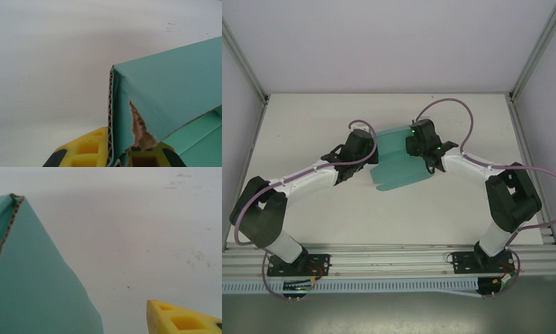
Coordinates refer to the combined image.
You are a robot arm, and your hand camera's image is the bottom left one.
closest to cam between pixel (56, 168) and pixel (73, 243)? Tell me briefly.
Looks like pixel (73, 243).
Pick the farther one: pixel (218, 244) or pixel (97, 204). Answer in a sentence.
The farther one is pixel (97, 204).
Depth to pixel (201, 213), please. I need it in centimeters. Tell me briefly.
About 22.7 cm.
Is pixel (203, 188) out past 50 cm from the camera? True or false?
False
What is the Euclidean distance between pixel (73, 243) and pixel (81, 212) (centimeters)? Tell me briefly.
5.1 cm or so.
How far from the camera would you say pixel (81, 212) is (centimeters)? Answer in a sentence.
The depth is 24.5 cm.
